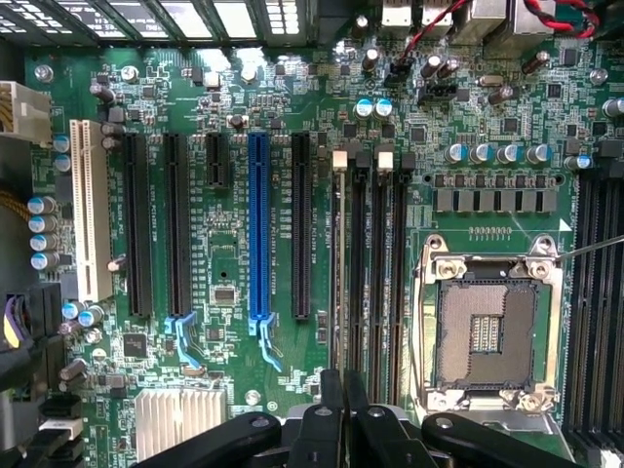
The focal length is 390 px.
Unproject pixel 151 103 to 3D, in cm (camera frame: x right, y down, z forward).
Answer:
(-7.9, -6.7, 18.8)

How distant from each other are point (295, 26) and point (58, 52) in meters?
0.12

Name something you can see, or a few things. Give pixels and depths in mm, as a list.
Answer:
- open socket (485, 332): 197 mm

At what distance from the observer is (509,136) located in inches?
7.44

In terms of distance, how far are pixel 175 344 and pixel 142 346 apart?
0.02 meters

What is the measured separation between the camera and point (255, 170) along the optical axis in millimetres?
182

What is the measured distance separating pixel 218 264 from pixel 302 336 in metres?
0.06

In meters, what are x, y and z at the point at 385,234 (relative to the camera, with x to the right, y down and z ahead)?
(0.037, -0.002, 0.193)

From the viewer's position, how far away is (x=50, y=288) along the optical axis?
19.0 centimetres

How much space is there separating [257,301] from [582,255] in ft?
0.54

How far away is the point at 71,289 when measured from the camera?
0.19 metres

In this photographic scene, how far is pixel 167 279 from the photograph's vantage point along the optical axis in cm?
19.3

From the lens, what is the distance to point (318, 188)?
0.19 metres

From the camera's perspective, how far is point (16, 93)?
165 millimetres

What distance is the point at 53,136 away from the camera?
0.620ft
